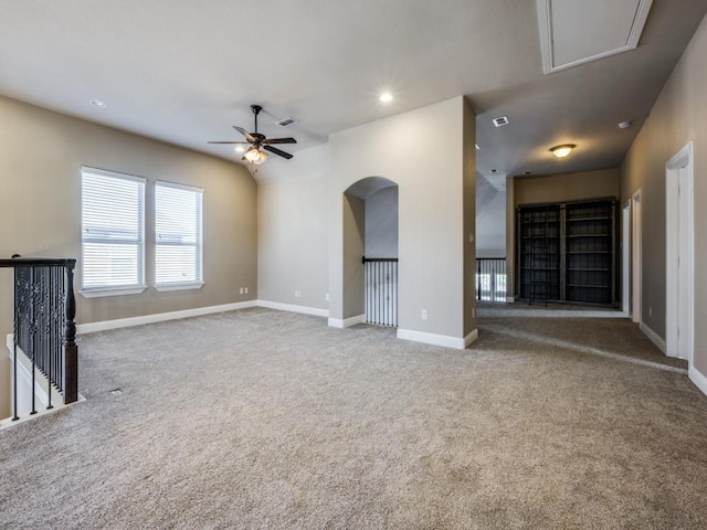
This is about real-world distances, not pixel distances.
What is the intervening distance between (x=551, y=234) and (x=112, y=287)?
9.12m

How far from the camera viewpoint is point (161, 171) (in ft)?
18.5

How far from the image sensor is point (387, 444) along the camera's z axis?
1.95 metres

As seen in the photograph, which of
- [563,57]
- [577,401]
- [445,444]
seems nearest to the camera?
[445,444]

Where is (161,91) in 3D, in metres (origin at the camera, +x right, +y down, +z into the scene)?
(-2.29, -2.07, 3.87)

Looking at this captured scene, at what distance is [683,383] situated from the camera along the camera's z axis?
284 centimetres

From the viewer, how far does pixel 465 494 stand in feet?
5.08

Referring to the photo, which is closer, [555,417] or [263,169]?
[555,417]

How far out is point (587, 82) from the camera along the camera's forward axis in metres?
3.58

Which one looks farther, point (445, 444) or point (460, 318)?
point (460, 318)

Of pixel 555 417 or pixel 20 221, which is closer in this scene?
pixel 555 417

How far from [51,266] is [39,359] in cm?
163

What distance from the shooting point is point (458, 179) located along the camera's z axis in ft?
13.0

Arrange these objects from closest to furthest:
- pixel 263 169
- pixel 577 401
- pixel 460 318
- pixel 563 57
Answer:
pixel 577 401 < pixel 563 57 < pixel 460 318 < pixel 263 169

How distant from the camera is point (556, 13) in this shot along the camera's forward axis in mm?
2506

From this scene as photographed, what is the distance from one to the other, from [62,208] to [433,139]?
5.20 m

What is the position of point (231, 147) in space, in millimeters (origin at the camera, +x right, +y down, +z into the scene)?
(-2201, -2122, 5848)

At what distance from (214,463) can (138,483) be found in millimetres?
351

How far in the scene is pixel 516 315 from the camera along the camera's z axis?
6.14 m

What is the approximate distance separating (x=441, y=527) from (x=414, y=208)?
3.53m

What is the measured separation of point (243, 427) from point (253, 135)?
11.2 ft

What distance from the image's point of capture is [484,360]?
11.5 feet

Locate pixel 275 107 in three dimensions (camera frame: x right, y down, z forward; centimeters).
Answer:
(-103, -207, 427)
